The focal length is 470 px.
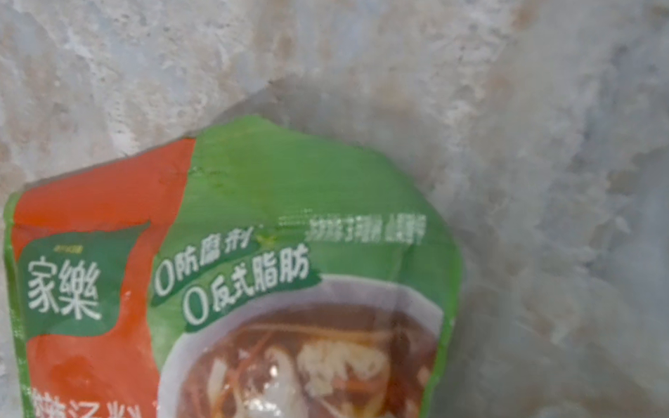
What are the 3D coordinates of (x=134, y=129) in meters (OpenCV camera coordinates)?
(-0.049, -0.018, 0.121)

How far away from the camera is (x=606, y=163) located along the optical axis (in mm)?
79

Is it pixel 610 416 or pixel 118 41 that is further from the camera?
pixel 118 41

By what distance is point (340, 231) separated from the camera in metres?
0.081

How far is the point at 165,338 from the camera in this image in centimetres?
9.1

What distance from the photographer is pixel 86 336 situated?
99mm

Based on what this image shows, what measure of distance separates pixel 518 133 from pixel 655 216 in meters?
0.026

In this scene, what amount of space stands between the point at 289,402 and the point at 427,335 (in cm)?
2.6

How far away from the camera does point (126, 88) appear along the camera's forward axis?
0.396 feet

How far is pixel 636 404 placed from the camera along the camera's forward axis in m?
0.077

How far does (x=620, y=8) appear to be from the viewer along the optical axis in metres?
0.078

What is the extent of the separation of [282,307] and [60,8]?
100 millimetres

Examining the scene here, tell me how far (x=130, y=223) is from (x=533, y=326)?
0.080 metres

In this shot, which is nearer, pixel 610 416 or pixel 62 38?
pixel 610 416

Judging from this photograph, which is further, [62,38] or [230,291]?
[62,38]

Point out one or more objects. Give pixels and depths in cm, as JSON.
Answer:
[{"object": "bench", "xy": [660, 112], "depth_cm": 7.6}]

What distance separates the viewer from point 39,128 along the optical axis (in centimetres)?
13.4

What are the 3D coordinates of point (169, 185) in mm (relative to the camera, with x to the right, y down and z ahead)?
(-33, -4, 97)
